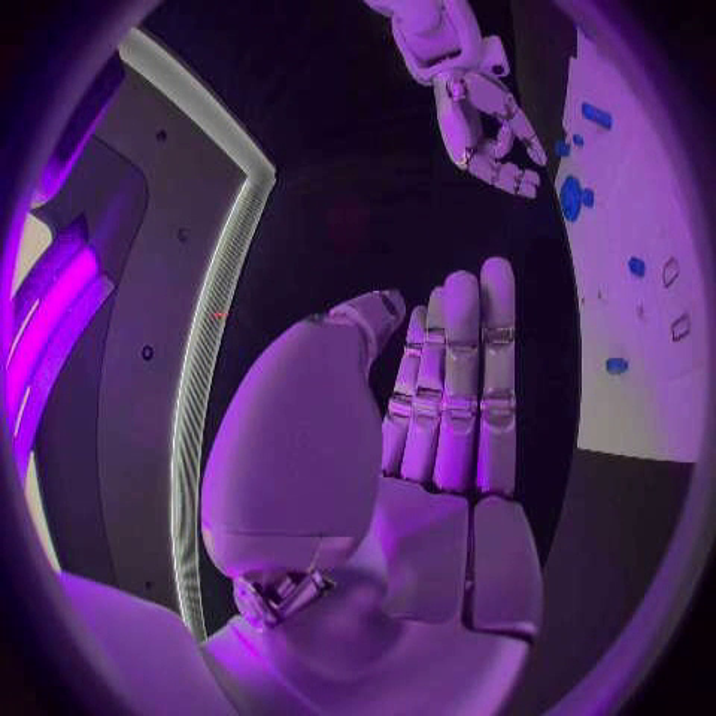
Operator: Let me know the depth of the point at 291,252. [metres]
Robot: 1.12m
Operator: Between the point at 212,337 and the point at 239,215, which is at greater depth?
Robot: the point at 239,215
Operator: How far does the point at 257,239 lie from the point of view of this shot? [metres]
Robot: 1.40m
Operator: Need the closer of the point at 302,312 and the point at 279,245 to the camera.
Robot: the point at 302,312
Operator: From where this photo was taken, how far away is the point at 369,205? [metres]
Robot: 0.92m
